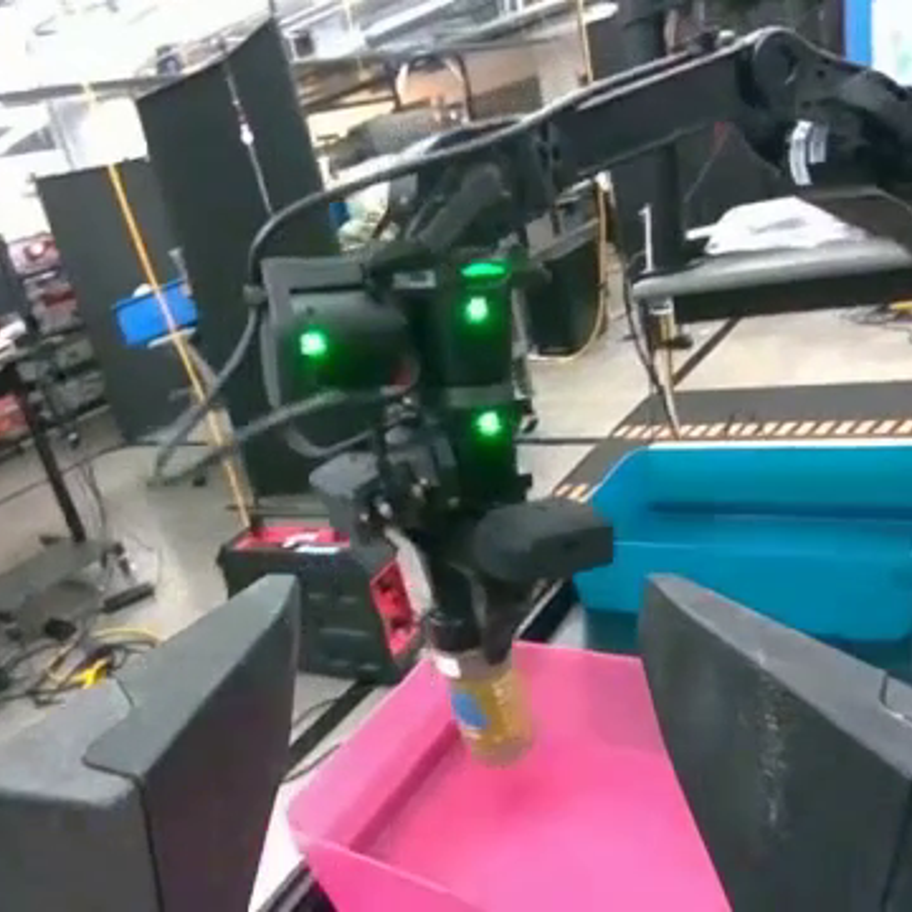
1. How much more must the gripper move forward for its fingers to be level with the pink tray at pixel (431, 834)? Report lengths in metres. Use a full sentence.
Counting only the direction the gripper points, the pink tray at pixel (431, 834) is ahead of the jaw tips by 0.28 metres.
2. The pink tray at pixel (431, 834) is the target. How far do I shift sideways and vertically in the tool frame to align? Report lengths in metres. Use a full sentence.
Aligning the claw with the pink tray at pixel (431, 834) in the end effector's frame takes 0.01 metres to the right and 0.31 metres down.
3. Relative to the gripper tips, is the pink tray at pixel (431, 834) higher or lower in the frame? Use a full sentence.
The pink tray at pixel (431, 834) is lower in the frame.
